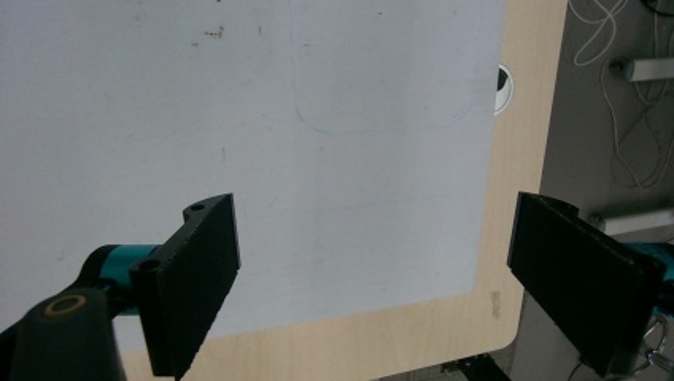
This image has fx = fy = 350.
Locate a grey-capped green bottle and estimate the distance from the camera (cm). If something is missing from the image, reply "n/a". n/a
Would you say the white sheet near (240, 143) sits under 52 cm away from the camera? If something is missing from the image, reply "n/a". Yes.
